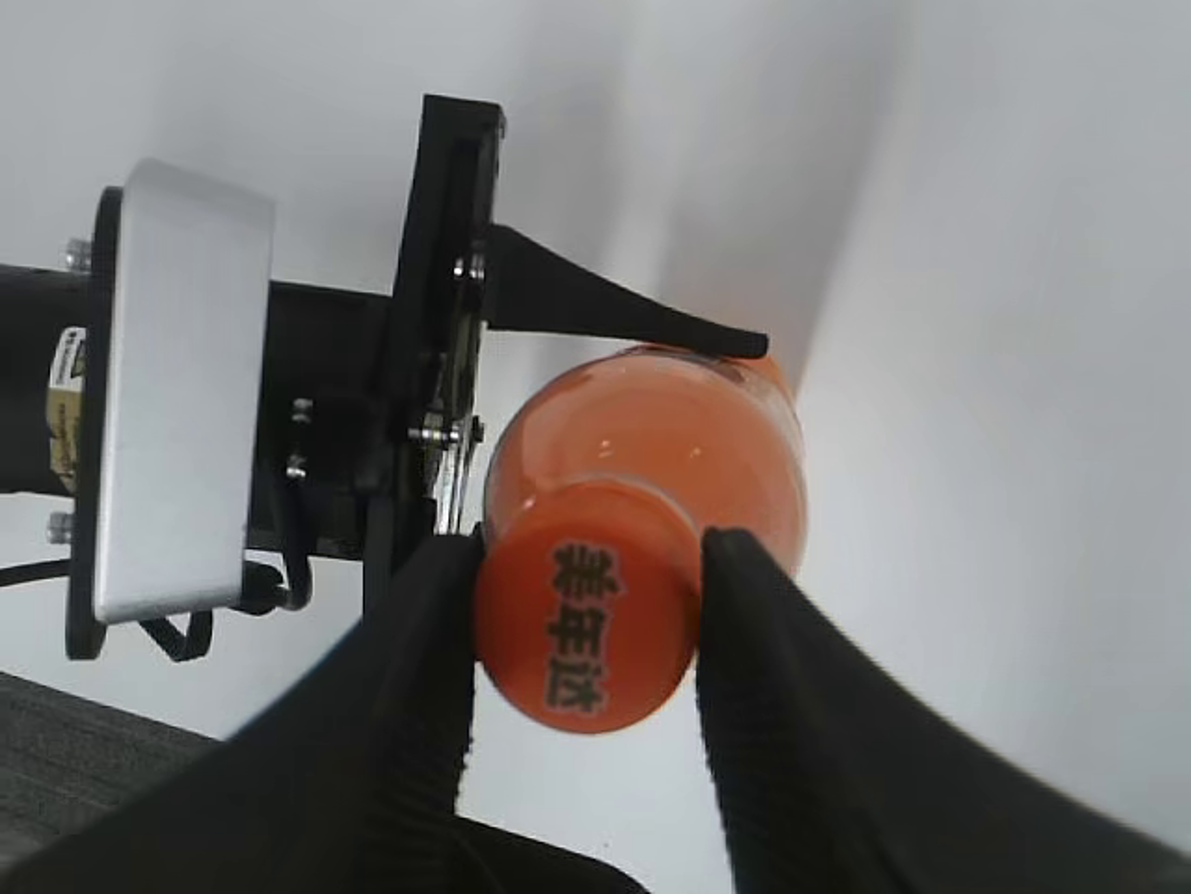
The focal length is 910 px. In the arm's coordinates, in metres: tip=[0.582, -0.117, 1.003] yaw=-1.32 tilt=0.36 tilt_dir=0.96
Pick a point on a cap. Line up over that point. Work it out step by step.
Cap: at (581, 632)
Spot straight below the gripper: (590, 603)
Offset right in the image ~ 0.000 m
Offset up in the image ~ -0.001 m
Image right, in the arm's axes = (cos(yaw), sin(yaw)) = (cos(-1.32), sin(-1.32)) = (0.248, -0.969)
Image up, in the arm's axes = (-sin(yaw), cos(yaw)) = (0.969, 0.248)
Move = offset right * image right + offset up * image up = 0.000 * (0.248, -0.969) + (-0.001) * (0.969, 0.248) = (-0.001, 0.000) m
Target = tip + move = (0.582, -0.117) + (-0.001, 0.000) = (0.581, -0.117) m
Distance to move = sqrt((-0.001)**2 + 0.000**2) = 0.001 m
Already lined up (within 0.02 m)? 0.001 < 0.02, so yes
